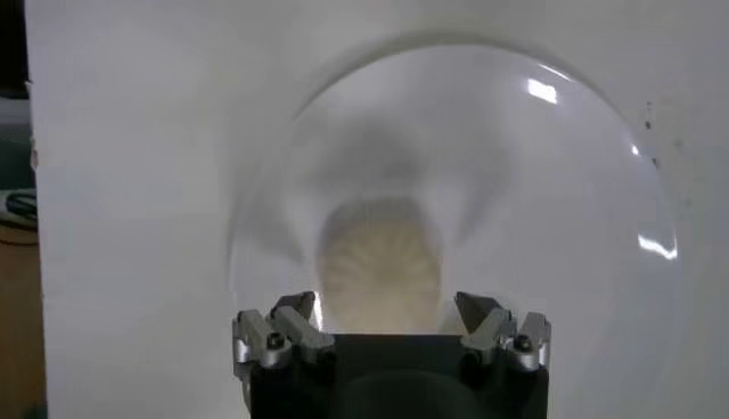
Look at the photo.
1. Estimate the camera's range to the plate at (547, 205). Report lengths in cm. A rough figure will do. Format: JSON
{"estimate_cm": 27}
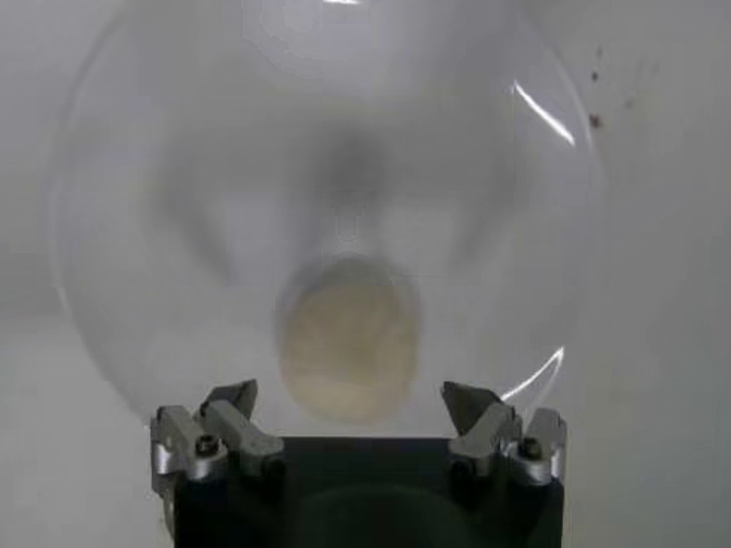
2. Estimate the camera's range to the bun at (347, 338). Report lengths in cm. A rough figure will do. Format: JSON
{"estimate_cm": 29}
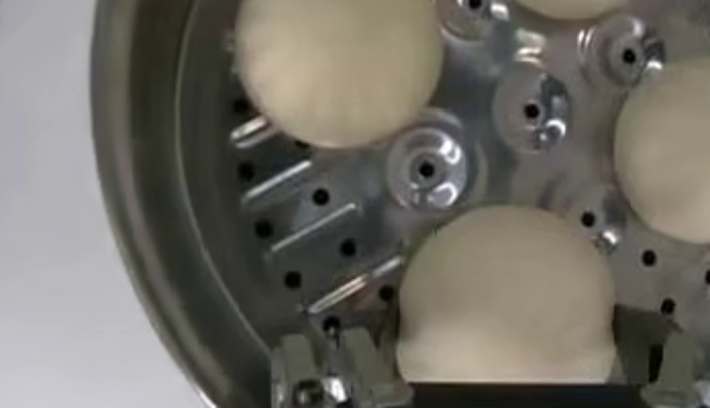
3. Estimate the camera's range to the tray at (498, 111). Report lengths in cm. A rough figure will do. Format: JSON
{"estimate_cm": 26}
